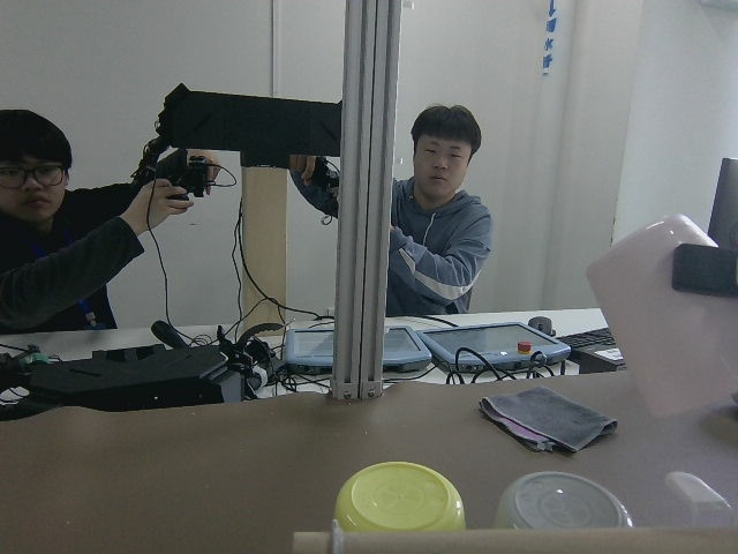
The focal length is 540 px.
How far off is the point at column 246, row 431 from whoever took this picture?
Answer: about 61.5 cm
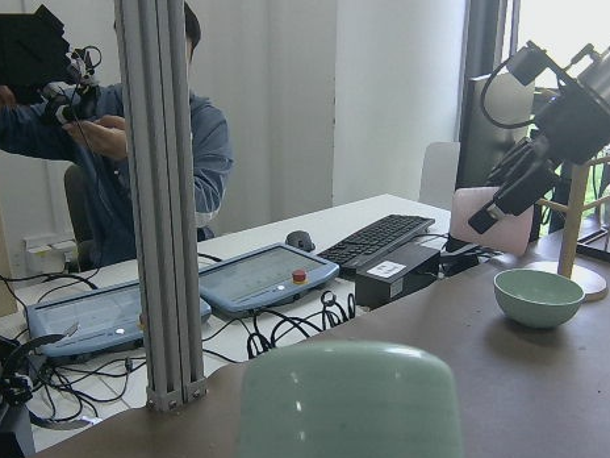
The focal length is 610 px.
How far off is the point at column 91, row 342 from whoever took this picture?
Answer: about 100.9 cm
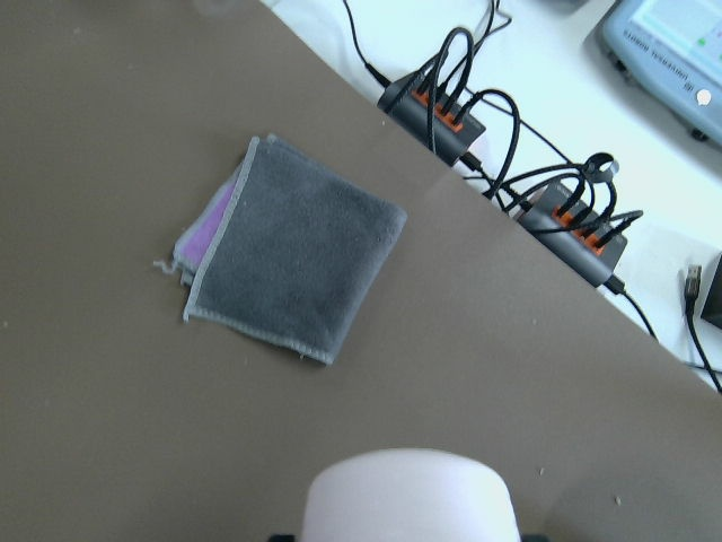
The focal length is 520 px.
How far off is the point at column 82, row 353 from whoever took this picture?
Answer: about 33.9 cm
